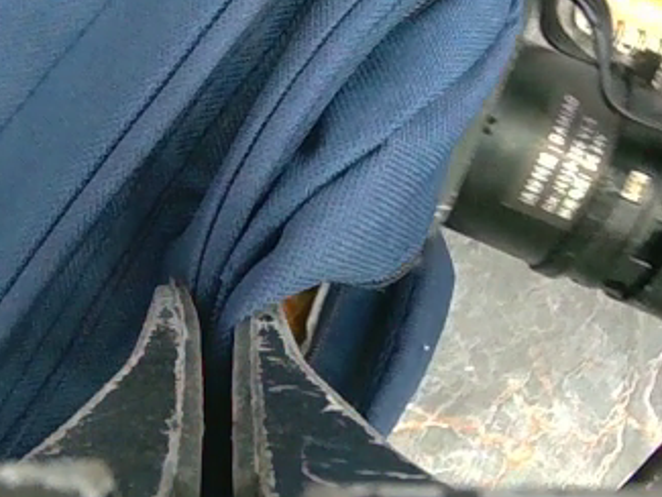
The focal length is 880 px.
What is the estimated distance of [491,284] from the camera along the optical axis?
0.412 metres

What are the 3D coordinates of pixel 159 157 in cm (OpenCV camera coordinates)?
(-3.0, -1.6, 14.8)

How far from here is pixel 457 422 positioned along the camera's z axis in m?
0.389

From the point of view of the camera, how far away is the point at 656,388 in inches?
17.03

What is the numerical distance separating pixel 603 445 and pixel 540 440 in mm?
33

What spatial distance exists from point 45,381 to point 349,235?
0.209 feet

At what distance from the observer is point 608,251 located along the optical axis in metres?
0.232

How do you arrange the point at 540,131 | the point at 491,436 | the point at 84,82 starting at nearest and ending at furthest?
the point at 84,82 → the point at 540,131 → the point at 491,436

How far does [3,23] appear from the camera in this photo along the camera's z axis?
0.146m

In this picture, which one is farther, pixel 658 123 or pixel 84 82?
pixel 658 123

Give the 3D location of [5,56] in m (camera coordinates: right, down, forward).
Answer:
(-0.057, -0.034, 0.147)

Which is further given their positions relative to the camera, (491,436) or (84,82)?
(491,436)

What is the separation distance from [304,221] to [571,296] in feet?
1.037

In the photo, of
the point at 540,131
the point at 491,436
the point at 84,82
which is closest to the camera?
the point at 84,82

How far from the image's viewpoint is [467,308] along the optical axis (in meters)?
0.403

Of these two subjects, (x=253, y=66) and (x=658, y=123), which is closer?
(x=253, y=66)

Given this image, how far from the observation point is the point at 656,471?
1.382ft

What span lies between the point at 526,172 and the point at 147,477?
16.6 cm

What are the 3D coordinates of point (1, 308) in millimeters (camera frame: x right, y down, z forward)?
(-56, 10, 145)

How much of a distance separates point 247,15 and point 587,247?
0.414 feet

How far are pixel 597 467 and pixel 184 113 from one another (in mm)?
323

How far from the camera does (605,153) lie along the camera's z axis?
0.734 feet

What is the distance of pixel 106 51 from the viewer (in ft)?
0.474
